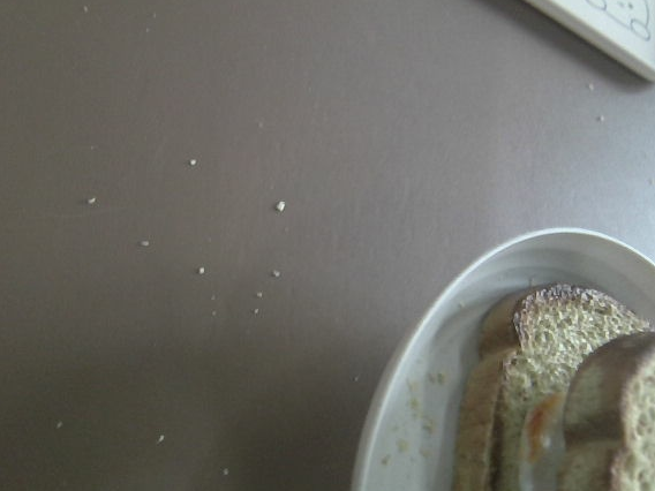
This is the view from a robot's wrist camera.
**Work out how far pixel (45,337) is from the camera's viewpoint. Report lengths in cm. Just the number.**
20

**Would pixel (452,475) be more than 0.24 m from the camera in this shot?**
No

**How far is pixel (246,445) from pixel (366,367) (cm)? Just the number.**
7

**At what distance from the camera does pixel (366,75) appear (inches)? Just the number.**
12

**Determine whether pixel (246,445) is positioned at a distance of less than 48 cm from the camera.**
Yes

